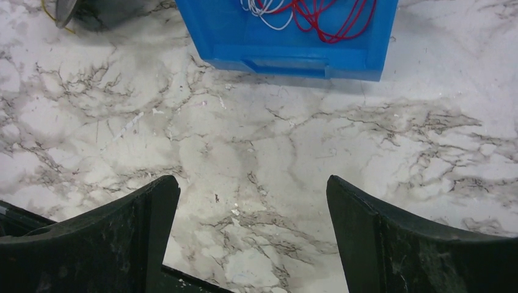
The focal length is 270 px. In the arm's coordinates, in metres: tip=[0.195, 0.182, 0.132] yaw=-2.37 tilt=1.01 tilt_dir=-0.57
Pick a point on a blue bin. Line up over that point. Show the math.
Blue bin: at (216, 16)
Going straight down, the gripper lands at: (297, 177)
Error right in the image ≈ -0.054 m
Error up in the image ≈ 0.140 m
Image right, in the arm's axes = (cos(yaw), sin(yaw)) = (cos(-2.37), sin(-2.37)) = (-0.717, -0.697)
Image up, in the arm's axes = (-sin(yaw), cos(yaw)) = (0.697, -0.717)
Move = error right × image right + error up × image up = -0.054 × (-0.717, -0.697) + 0.140 × (0.697, -0.717) = (0.136, -0.063) m
New position = tip + move = (0.195, 0.182) + (0.136, -0.063) = (0.331, 0.119) m
Length of the move = √(0.136² + (-0.063)²) = 0.150 m
Lined up before moving (within 0.02 m)? 0.150 ≥ 0.02, so no
